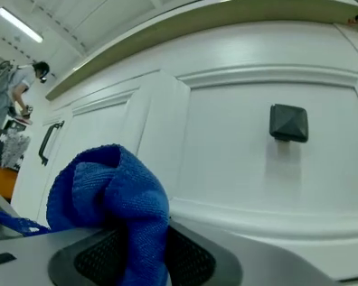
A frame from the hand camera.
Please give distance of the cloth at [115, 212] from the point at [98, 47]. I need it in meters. Close to 3.232 m.
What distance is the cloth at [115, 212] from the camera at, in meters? Estimated at 0.070 m.
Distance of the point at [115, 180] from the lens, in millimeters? Somewhere near 71 mm.
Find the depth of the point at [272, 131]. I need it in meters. Maybe 0.099 m.
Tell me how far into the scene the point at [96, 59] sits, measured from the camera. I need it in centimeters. 28.4 cm, roughly.
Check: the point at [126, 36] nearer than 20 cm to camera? No.
